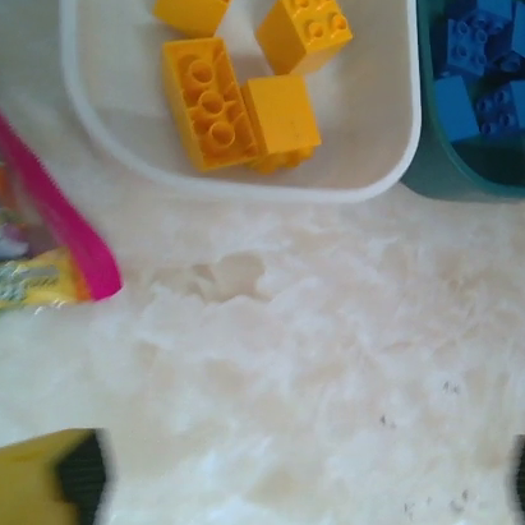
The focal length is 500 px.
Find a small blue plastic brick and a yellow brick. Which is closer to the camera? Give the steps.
Small blue plastic brick: at (521, 106), depth ≈ 33.2 cm
Yellow brick: at (305, 27), depth ≈ 25.5 cm
Comparison: 25.5 < 33.2
Answer: yellow brick
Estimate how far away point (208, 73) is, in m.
0.250
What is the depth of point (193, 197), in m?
0.264
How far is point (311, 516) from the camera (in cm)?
27.6
